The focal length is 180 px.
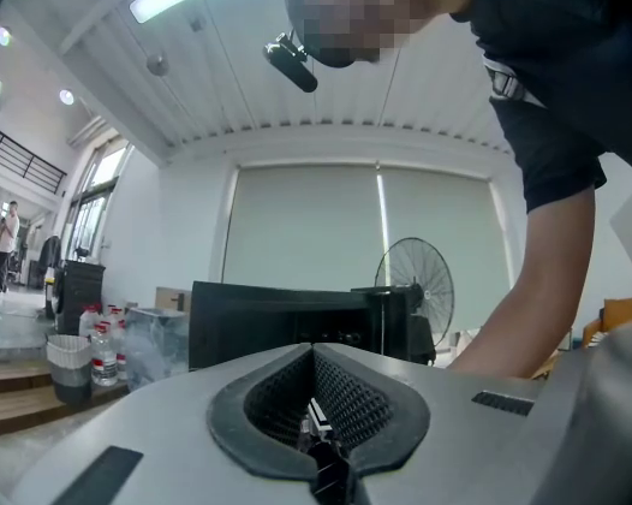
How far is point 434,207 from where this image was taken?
1.86m

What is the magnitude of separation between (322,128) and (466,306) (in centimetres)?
258.1

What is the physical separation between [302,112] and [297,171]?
0.69 m

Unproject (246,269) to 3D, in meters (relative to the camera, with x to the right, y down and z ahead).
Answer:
(-0.716, 0.181, 1.794)

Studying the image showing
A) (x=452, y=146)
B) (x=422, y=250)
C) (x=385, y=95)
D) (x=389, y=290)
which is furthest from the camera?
(x=452, y=146)

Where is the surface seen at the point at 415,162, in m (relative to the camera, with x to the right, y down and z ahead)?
(1.183, -1.062, 1.895)

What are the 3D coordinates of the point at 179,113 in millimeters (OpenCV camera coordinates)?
(-1548, -1620, 1464)

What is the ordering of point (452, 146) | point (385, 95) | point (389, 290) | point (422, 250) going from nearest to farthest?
point (389, 290) → point (422, 250) → point (385, 95) → point (452, 146)

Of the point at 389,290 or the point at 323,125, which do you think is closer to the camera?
the point at 389,290

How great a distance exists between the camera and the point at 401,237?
1.81 m

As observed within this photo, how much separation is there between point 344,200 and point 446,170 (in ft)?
4.66

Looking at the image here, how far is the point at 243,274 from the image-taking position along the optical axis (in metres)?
1.79

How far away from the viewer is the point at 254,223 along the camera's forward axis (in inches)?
73.35

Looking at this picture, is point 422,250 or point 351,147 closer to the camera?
point 422,250

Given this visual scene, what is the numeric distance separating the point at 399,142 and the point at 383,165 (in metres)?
0.32

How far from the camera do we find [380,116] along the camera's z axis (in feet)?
5.75

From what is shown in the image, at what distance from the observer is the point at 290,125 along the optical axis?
1.85m

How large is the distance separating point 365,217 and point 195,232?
1.78 meters

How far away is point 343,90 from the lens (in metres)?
1.46

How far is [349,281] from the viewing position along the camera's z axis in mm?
1763

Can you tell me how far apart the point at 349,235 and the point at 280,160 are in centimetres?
116.9

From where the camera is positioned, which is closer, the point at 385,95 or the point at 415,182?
the point at 385,95

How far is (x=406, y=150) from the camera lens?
1.90m
